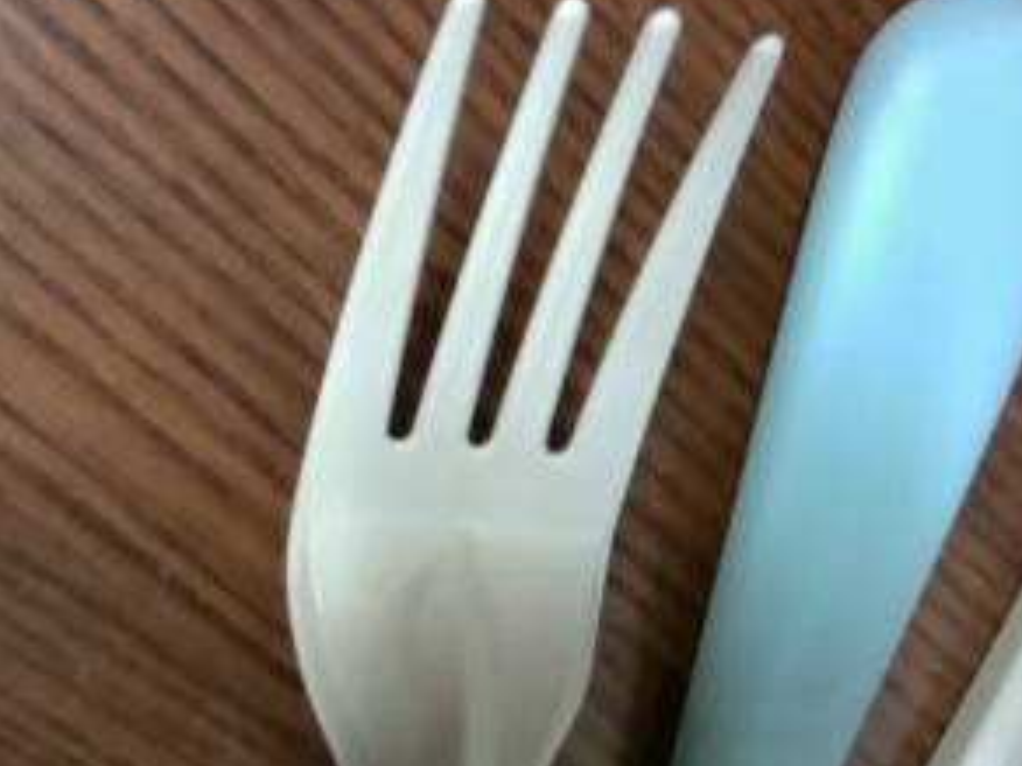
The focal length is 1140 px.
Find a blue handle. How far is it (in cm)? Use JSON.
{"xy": [960, 155], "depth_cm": 8.7}
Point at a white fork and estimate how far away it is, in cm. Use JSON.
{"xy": [446, 526], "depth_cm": 9.0}
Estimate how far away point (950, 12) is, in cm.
8.7
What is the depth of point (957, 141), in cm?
8.7
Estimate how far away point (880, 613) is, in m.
0.095
